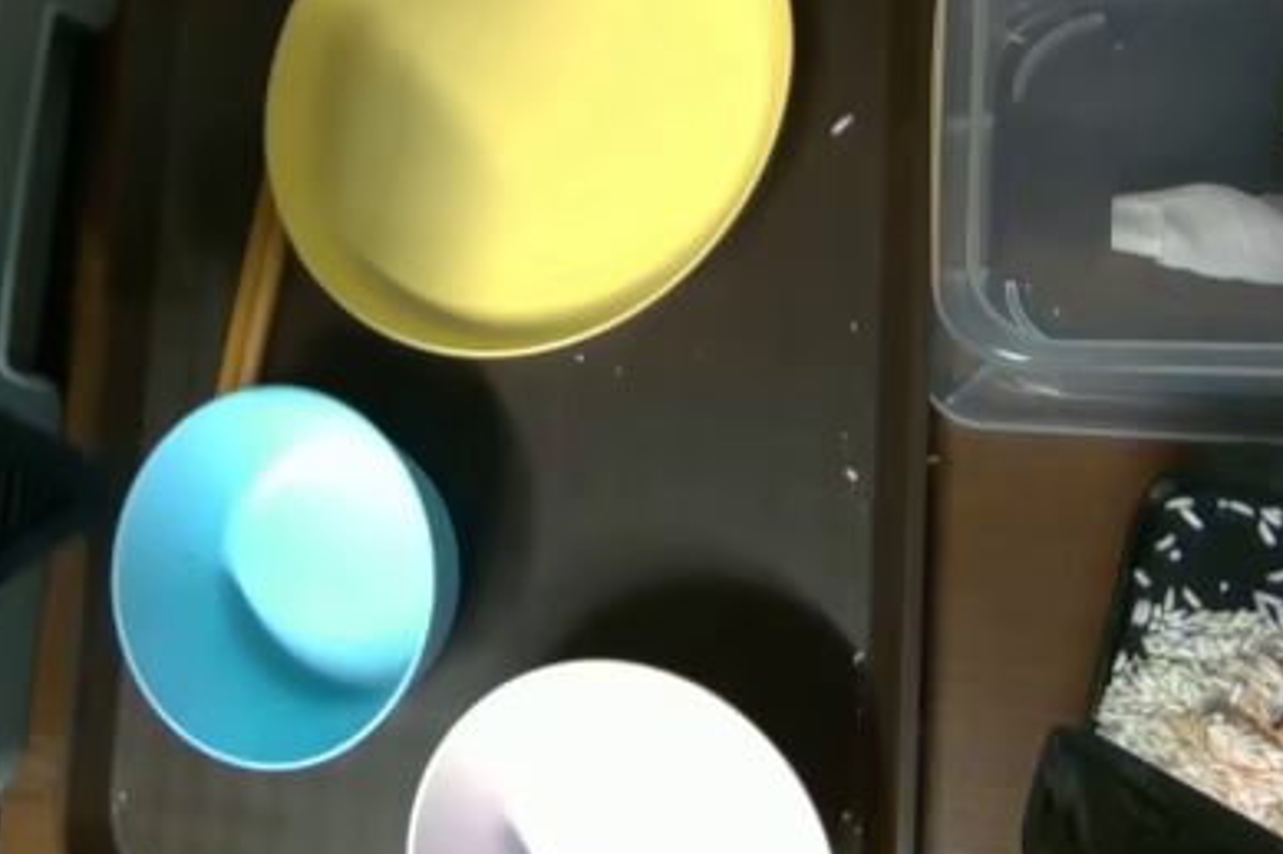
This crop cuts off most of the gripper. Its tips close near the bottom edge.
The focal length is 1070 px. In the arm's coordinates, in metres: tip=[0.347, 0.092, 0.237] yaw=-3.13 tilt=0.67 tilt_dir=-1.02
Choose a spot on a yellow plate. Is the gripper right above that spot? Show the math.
Yellow plate: at (529, 74)
Where the gripper would land: (808, 645)
Offset right in the image ≈ -0.086 m
Offset up in the image ≈ 0.190 m
Image right, in the arm's axes = (cos(yaw), sin(yaw)) = (cos(-3.13), sin(-3.13)) = (-1.000, -0.012)
Image up, in the arm's axes = (-sin(yaw), cos(yaw)) = (0.012, -1.000)
Move = offset right × image right + offset up × image up = -0.086 × (-1.000, -0.012) + 0.190 × (0.012, -1.000) = (0.088, -0.189) m
Goal = tip + move = (0.347, 0.092) + (0.088, -0.189) = (0.435, -0.097) m
Distance to move = √(0.088² + (-0.189)²) = 0.208 m
Lined up (within 0.02 m)? 0.208 ≥ 0.02, so no
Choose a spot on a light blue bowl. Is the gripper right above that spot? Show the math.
Light blue bowl: at (288, 558)
Where the gripper would land: (808, 645)
Offset right in the image ≈ -0.179 m
Offset up in the image ≈ 0.025 m
Image right, in the arm's axes = (cos(yaw), sin(yaw)) = (cos(-3.13), sin(-3.13)) = (-1.000, -0.012)
Image up, in the arm's axes = (-sin(yaw), cos(yaw)) = (0.012, -1.000)
Move = offset right × image right + offset up × image up = -0.179 × (-1.000, -0.012) + 0.025 × (0.012, -1.000) = (0.179, -0.023) m
Goal = tip + move = (0.347, 0.092) + (0.179, -0.023) = (0.526, 0.069) m
Distance to move = √(0.179² + (-0.023)²) = 0.180 m
Lined up (within 0.02 m)? 0.180 ≥ 0.02, so no
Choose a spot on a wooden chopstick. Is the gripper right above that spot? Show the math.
Wooden chopstick: at (265, 232)
Where the gripper would land: (808, 645)
Offset right in the image ≈ -0.190 m
Offset up in the image ≈ 0.146 m
Image right, in the arm's axes = (cos(yaw), sin(yaw)) = (cos(-3.13), sin(-3.13)) = (-1.000, -0.012)
Image up, in the arm's axes = (-sin(yaw), cos(yaw)) = (0.012, -1.000)
Move = offset right × image right + offset up × image up = -0.190 × (-1.000, -0.012) + 0.146 × (0.012, -1.000) = (0.192, -0.144) m
Goal = tip + move = (0.347, 0.092) + (0.192, -0.144) = (0.539, -0.052) m
Distance to move = √(0.192² + (-0.144)²) = 0.240 m
Lined up (within 0.02 m)? 0.240 ≥ 0.02, so no
